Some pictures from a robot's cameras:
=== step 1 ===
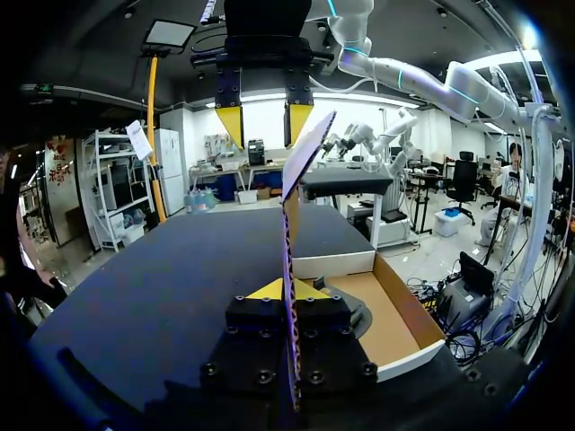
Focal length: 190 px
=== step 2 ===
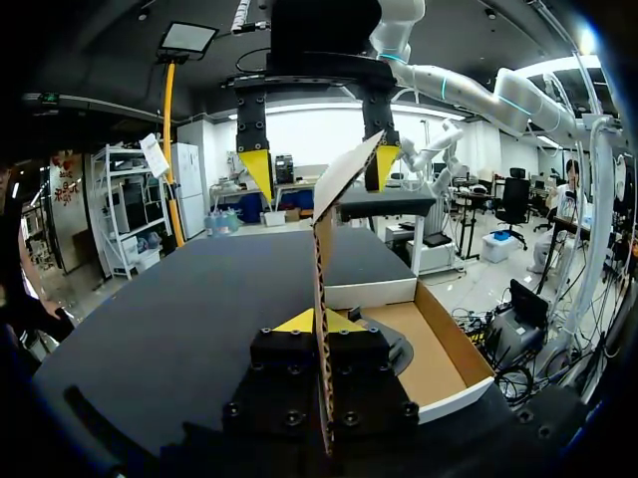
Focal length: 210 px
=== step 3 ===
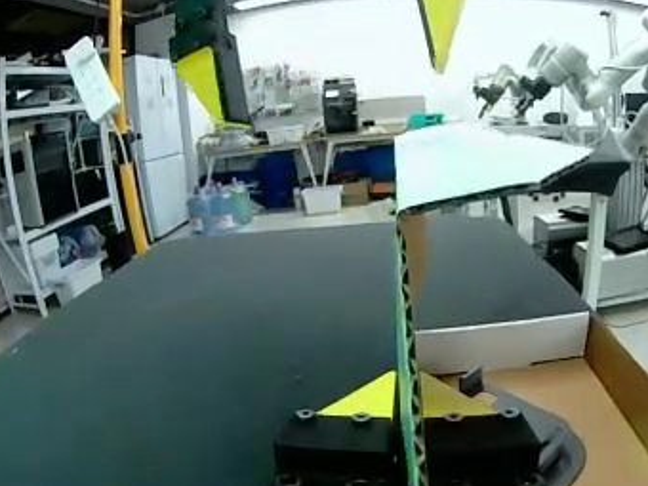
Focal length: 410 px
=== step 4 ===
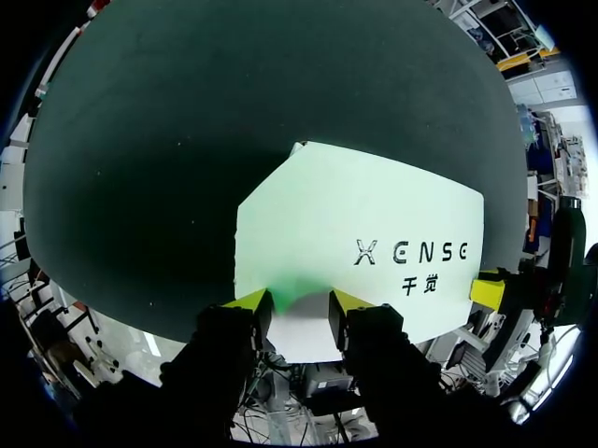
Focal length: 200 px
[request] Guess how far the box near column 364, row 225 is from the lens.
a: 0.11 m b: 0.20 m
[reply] a: 0.11 m
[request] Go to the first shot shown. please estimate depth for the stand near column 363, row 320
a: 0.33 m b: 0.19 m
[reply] b: 0.19 m
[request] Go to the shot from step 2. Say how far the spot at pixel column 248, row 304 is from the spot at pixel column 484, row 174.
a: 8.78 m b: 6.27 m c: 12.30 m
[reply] b: 6.27 m
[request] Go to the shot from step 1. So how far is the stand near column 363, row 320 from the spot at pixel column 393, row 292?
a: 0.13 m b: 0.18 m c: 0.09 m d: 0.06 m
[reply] d: 0.06 m
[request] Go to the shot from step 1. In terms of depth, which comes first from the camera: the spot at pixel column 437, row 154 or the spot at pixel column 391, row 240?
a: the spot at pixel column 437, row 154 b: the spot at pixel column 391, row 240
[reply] b: the spot at pixel column 391, row 240
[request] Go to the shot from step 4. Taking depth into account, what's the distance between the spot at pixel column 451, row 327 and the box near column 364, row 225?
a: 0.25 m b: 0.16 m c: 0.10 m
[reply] b: 0.16 m
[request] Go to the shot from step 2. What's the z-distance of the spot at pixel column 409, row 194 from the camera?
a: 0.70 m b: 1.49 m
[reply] b: 1.49 m
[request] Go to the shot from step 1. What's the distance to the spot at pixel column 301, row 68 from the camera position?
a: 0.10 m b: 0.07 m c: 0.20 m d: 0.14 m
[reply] d: 0.14 m
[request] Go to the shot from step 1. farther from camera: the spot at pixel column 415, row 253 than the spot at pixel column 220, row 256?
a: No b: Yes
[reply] b: Yes
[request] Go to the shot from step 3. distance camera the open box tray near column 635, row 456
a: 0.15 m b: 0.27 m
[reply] a: 0.15 m
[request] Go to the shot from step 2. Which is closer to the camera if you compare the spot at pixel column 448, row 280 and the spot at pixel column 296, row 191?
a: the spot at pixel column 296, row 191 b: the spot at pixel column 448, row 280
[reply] b: the spot at pixel column 448, row 280
